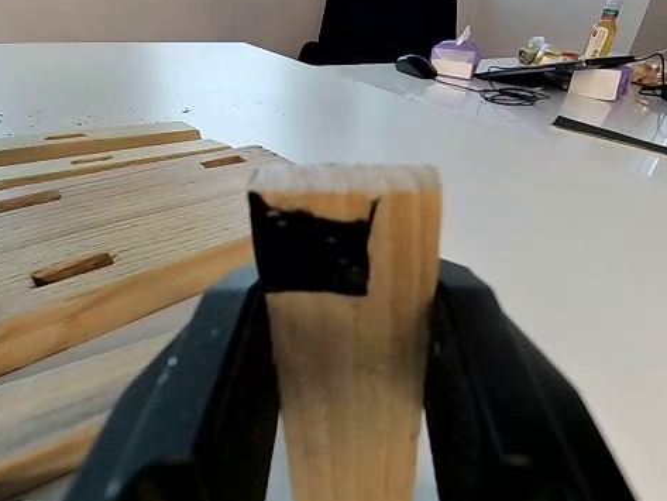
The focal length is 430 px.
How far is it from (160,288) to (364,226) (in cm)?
18.5

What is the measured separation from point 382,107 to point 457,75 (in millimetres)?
388

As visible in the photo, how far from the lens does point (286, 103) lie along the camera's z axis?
562 mm

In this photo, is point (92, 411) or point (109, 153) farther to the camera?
point (109, 153)

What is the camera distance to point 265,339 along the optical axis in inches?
2.98

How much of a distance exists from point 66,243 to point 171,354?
20.3 cm

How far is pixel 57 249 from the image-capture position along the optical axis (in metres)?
0.228

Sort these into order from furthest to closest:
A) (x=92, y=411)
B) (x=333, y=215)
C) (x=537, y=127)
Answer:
(x=537, y=127) > (x=92, y=411) > (x=333, y=215)

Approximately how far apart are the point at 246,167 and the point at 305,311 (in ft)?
0.882

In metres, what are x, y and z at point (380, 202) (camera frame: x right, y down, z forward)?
(0.007, -0.008, 0.067)

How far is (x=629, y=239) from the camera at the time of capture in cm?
31.2

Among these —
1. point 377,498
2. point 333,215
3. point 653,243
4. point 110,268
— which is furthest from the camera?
point 653,243

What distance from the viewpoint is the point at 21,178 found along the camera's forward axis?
289mm

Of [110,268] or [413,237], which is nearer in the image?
[413,237]

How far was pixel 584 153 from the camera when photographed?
1.554 ft

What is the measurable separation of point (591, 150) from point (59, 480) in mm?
555

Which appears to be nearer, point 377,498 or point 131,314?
point 377,498

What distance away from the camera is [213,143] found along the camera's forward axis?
36.6 cm

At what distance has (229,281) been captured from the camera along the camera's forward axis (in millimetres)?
79

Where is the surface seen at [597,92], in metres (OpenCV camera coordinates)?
(0.534, -0.320, 0.829)

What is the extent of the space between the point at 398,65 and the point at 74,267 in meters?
0.783

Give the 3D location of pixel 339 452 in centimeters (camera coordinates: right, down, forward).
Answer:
(0.1, 4.2, 9.1)

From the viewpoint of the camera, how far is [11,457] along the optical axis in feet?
0.466
